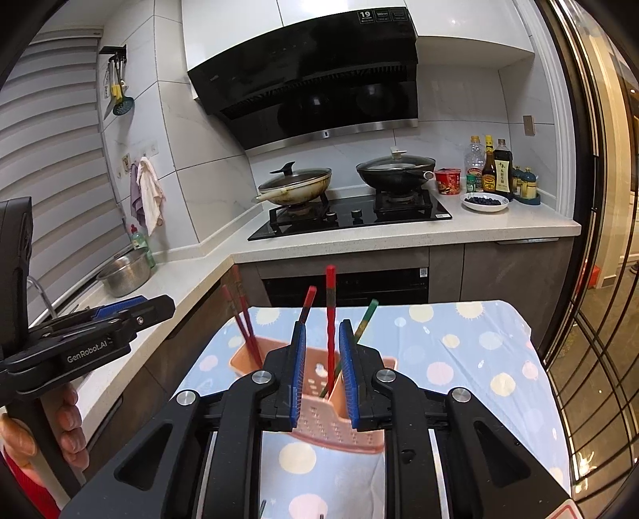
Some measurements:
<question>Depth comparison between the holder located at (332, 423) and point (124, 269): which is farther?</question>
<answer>point (124, 269)</answer>
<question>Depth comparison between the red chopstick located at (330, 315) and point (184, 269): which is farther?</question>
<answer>point (184, 269)</answer>
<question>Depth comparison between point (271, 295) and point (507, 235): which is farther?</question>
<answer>point (271, 295)</answer>
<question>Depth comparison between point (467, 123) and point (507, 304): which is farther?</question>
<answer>point (467, 123)</answer>
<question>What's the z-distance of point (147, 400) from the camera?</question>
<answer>0.445 meters</answer>
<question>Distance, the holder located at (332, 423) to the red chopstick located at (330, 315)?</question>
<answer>0.125 meters</answer>
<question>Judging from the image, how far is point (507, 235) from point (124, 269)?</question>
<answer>1.333 meters</answer>
